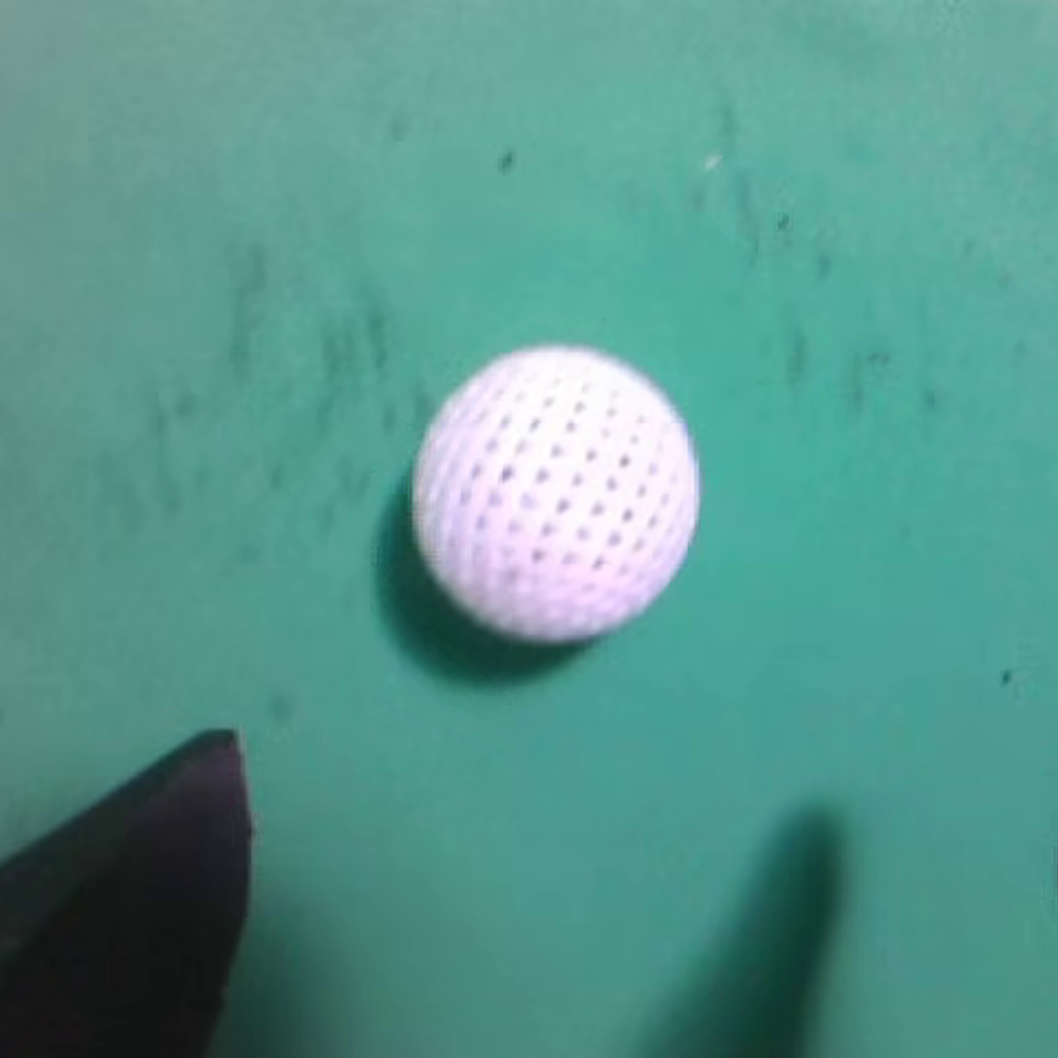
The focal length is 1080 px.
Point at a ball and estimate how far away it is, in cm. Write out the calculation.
Pixel: (556, 479)
Endpoints: (451, 599), (660, 390)
Size in pixels = sqrt((660 - 451)^2 + (599 - 390)^2) = 296 px
True size ≈ 4.1 cm
Distance = focal length * true size / size in pixels = 1080 * 4.1 / 296 = 15.0 cm
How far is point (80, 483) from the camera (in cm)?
17.5
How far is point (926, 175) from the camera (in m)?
0.17
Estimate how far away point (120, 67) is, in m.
0.17
